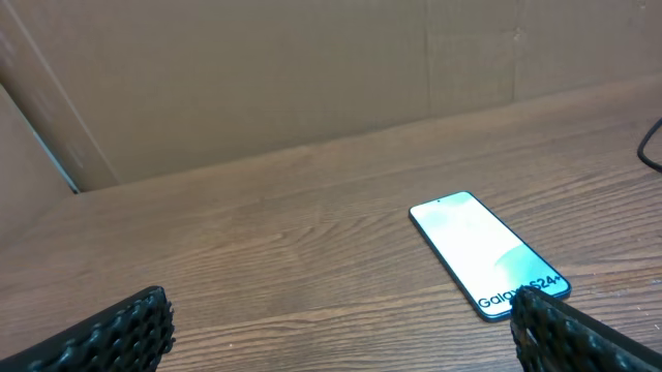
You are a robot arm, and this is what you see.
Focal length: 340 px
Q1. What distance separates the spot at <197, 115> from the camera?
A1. roughly 58.1 centimeters

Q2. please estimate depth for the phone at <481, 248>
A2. roughly 30.6 centimeters

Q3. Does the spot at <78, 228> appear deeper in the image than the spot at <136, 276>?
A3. yes

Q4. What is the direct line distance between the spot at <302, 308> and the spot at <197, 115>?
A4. roughly 41.7 centimeters

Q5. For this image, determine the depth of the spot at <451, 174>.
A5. roughly 43.6 centimeters

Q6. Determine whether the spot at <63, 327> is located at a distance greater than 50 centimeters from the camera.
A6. no

